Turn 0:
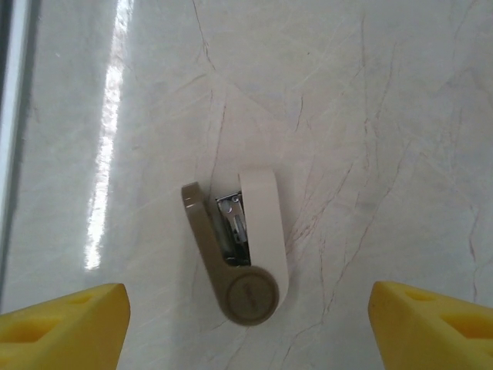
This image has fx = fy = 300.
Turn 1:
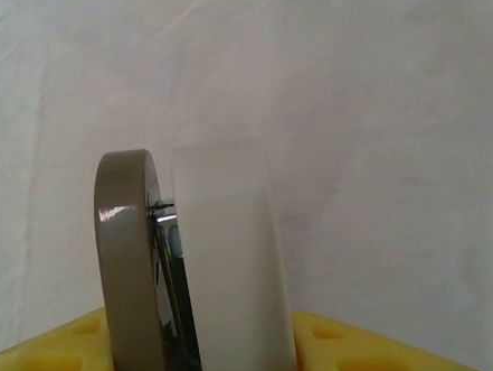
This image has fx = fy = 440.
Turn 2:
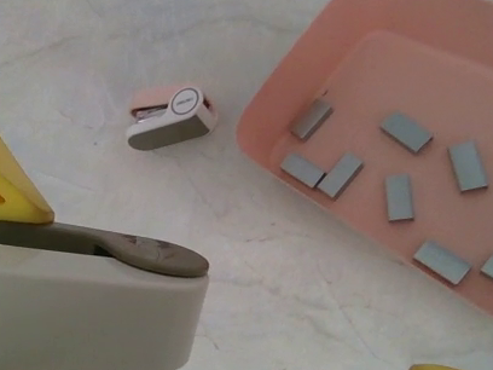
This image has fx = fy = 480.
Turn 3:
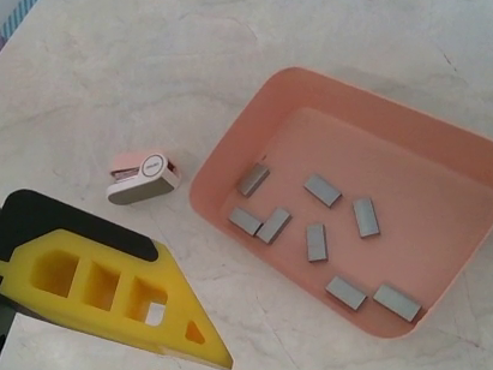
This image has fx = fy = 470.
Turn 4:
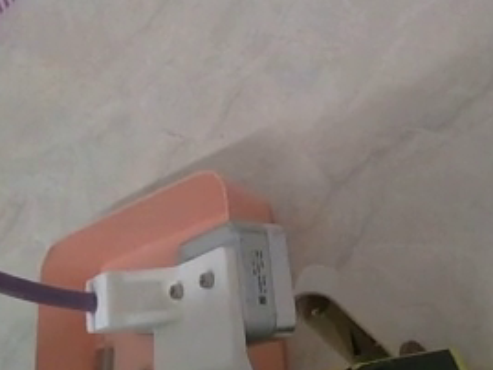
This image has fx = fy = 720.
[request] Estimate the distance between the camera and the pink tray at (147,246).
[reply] 48.6 centimeters
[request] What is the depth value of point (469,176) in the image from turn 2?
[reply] 26.0 centimeters
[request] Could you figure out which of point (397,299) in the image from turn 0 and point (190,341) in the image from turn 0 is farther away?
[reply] Point (190,341) in the image from turn 0
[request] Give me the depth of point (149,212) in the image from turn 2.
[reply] 33.2 centimeters
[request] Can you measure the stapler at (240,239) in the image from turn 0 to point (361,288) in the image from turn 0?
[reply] 7.4 centimeters
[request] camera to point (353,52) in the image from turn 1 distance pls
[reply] 14.2 centimeters
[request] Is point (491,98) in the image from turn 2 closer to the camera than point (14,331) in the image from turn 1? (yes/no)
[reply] No
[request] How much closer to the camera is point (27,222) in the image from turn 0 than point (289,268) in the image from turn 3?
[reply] 18.9 centimeters
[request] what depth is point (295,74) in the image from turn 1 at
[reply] 13.8 centimeters
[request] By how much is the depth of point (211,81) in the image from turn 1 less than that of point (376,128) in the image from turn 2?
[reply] 16.3 centimeters
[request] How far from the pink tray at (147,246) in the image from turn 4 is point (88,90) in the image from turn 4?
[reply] 17.4 centimeters
